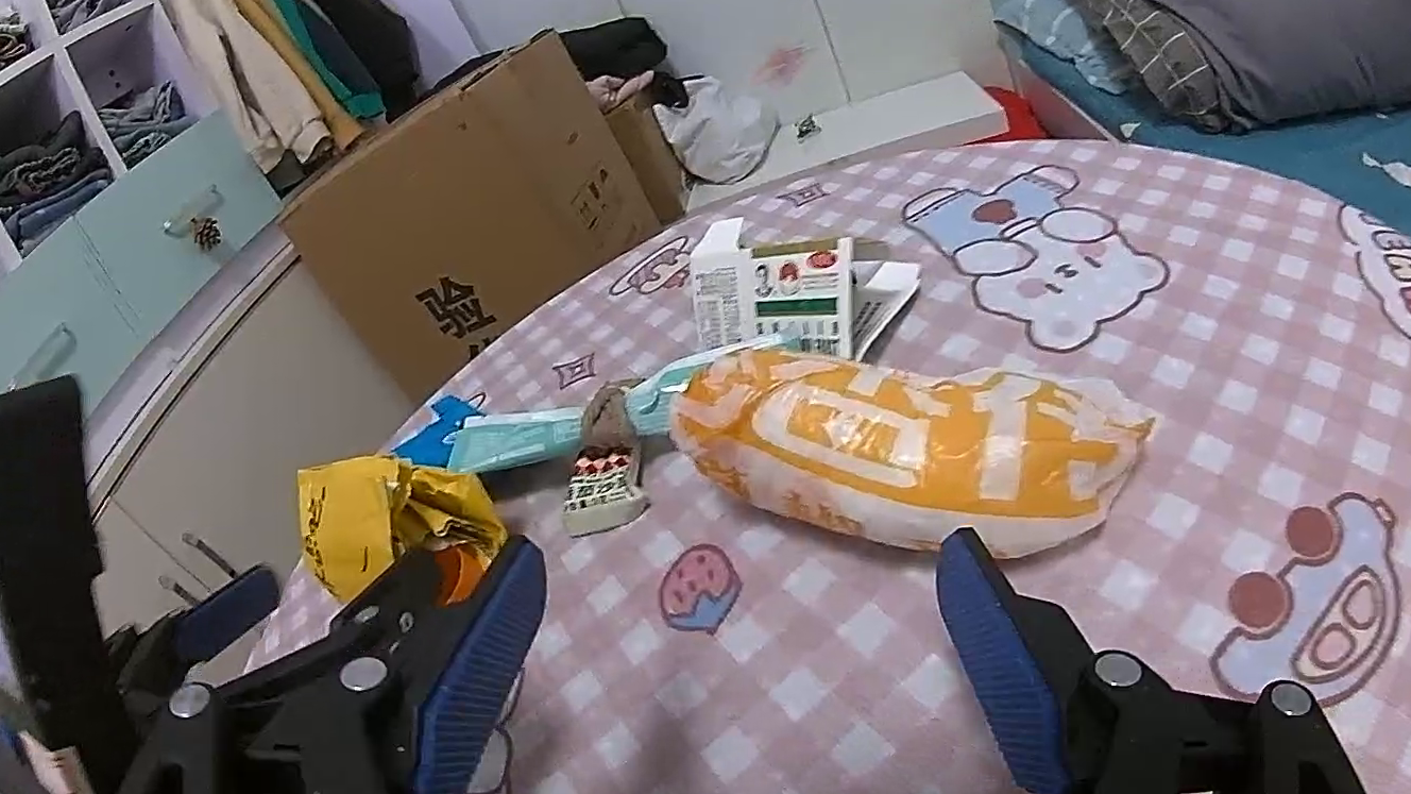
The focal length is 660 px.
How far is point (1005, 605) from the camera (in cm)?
8.8
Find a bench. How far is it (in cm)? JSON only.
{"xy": [1270, 352], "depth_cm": 15.6}
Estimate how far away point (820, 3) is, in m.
1.223
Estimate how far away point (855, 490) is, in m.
0.151
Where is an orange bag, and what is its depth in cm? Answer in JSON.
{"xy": [896, 449], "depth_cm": 14.9}
